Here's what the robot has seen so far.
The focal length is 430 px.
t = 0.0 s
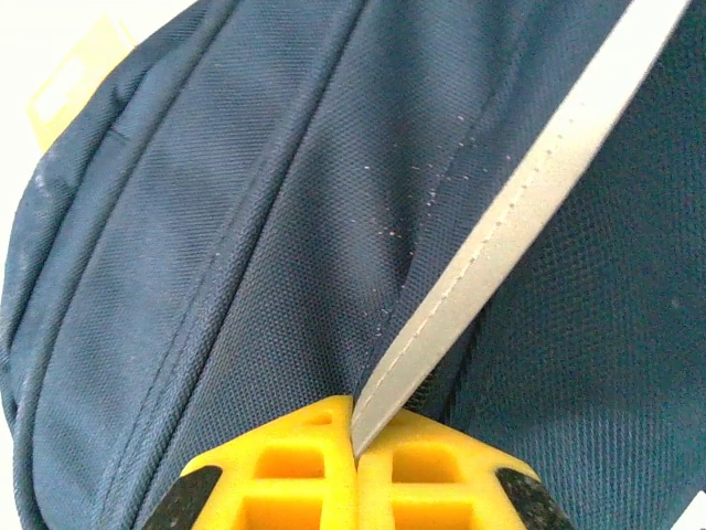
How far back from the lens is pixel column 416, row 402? 9 centimetres
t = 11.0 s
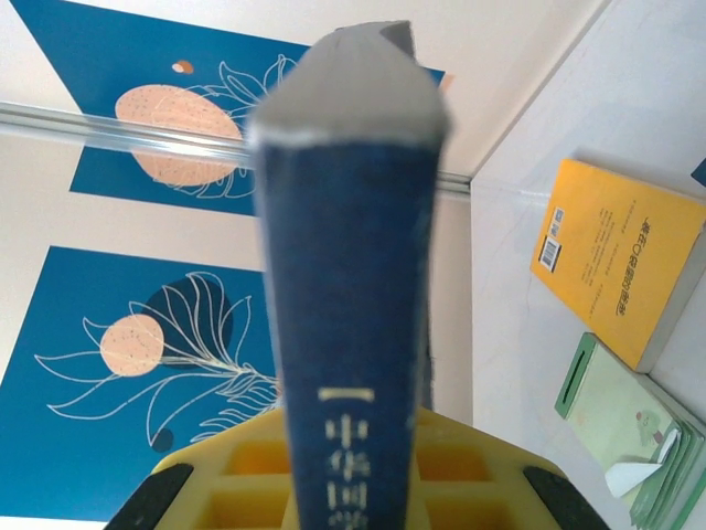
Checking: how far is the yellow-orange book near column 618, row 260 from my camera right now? 39 centimetres
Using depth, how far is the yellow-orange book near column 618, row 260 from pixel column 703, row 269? 7 centimetres
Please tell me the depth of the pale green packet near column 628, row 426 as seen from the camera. 34 centimetres
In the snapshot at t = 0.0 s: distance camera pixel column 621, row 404 9 centimetres
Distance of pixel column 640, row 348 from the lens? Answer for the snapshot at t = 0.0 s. 9 centimetres
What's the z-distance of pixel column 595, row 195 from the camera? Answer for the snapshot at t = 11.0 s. 43 centimetres
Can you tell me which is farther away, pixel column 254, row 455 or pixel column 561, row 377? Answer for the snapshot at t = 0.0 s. pixel column 561, row 377
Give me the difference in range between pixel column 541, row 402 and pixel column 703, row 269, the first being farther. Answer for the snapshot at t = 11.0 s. 18 centimetres
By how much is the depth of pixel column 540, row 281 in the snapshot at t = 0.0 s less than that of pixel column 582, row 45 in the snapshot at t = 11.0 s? 42 centimetres
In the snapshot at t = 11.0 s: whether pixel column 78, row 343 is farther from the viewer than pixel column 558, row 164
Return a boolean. true
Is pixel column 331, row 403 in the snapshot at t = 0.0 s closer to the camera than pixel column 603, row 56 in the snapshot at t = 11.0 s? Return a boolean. true
